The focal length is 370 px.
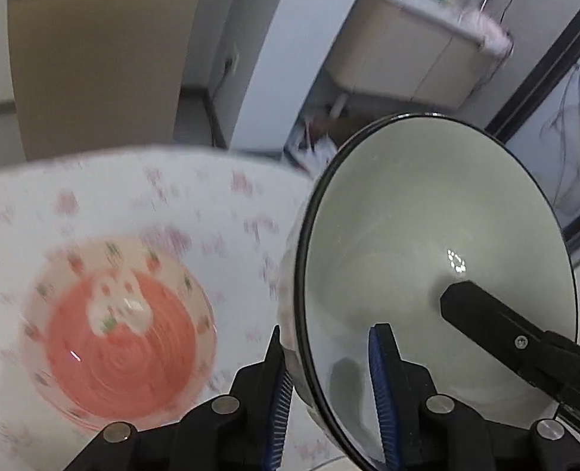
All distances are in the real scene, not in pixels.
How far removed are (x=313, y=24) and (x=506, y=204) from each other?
3.612 feet

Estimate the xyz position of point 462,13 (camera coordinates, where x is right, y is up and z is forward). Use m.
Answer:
(0.732, 0.997, 1.274)

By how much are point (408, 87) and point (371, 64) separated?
257 millimetres

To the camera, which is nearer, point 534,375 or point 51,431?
point 534,375

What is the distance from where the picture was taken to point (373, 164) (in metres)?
0.115

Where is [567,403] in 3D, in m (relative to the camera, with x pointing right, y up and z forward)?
(0.084, -0.053, 0.080)

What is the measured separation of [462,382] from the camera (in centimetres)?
13.1

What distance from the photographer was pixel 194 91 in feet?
5.187

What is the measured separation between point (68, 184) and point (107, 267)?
0.156 meters

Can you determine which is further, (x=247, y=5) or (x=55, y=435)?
(x=247, y=5)

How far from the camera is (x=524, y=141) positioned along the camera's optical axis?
148.7 cm

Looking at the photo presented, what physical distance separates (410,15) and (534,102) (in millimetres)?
840

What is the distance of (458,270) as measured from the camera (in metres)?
0.141

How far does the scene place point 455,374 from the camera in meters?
0.133

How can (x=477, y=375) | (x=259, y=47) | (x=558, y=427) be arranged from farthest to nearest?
(x=259, y=47), (x=477, y=375), (x=558, y=427)

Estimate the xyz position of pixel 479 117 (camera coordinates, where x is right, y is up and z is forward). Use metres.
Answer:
(0.971, 0.627, 1.649)

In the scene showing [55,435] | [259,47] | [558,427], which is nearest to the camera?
[558,427]

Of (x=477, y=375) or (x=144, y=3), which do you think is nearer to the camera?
(x=477, y=375)

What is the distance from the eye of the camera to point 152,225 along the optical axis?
12.64 inches

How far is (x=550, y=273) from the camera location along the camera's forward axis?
0.120 metres

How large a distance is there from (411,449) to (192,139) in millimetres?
1516

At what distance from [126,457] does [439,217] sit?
13.0cm

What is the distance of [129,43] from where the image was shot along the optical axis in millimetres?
782
